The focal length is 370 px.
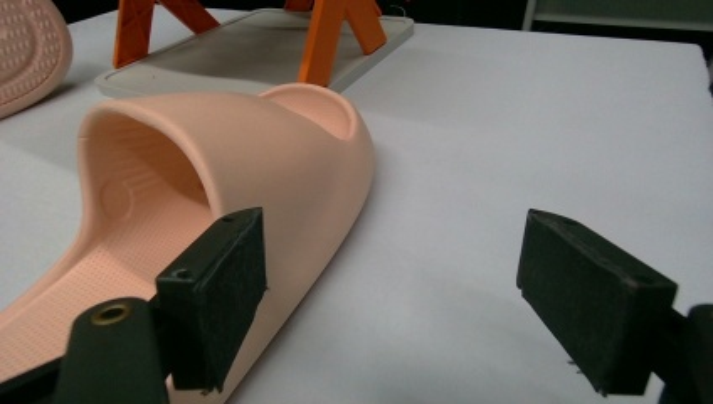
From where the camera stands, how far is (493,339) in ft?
0.465

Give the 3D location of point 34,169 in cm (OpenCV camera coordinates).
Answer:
(-23.2, -2.5, 26.1)

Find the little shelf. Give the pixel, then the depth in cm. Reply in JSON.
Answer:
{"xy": [254, 51], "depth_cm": 38.3}

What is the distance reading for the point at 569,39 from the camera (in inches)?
14.38

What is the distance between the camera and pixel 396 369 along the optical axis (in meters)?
0.136

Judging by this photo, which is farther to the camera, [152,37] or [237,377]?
[152,37]

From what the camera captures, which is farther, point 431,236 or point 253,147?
point 431,236

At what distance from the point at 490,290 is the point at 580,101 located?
0.639 ft

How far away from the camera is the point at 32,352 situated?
4.93 inches

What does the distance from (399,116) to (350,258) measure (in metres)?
0.139

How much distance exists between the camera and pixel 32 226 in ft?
0.702

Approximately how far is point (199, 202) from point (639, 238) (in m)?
0.221

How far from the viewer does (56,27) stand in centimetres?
34.0

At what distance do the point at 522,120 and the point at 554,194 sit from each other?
0.081m

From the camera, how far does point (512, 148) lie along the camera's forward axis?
234 millimetres

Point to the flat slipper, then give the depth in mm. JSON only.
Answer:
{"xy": [236, 169], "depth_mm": 126}

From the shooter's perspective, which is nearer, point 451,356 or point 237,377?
point 237,377

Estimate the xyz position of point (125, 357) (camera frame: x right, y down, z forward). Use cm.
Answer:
(-3.3, 2.2, 5.1)

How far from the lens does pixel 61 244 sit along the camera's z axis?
201 millimetres
